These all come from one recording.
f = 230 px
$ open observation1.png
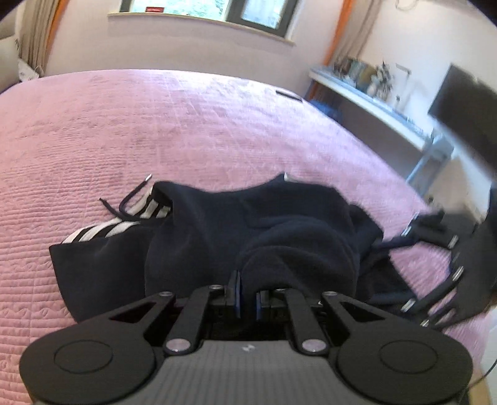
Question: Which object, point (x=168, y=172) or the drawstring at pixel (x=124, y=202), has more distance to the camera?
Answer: point (x=168, y=172)

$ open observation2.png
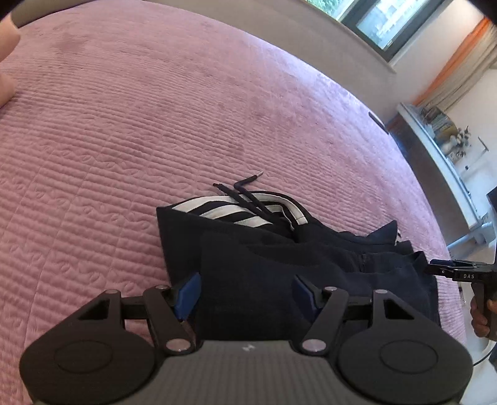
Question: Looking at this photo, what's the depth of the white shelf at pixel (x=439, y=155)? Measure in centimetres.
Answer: 121.1

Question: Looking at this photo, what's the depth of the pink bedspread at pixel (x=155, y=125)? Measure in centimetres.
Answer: 29.2

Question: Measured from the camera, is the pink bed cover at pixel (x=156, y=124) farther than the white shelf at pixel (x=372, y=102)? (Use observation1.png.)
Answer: no

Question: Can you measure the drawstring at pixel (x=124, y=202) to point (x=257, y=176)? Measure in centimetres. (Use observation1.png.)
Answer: 25.7

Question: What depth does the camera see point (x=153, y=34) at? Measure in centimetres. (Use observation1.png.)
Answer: 123.5

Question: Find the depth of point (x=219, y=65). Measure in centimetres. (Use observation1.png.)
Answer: 163.2

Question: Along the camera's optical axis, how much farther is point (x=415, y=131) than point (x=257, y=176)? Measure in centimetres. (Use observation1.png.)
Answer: 63.2

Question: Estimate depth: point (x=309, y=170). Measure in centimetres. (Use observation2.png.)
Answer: 40.3

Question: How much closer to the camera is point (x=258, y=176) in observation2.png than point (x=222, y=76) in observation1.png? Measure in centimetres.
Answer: 84.1

